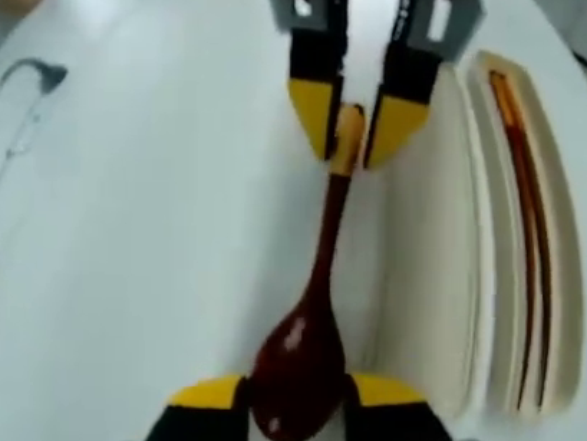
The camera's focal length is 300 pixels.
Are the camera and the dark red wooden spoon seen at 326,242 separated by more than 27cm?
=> no
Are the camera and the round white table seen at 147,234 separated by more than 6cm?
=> yes
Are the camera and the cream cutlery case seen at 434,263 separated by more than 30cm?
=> no
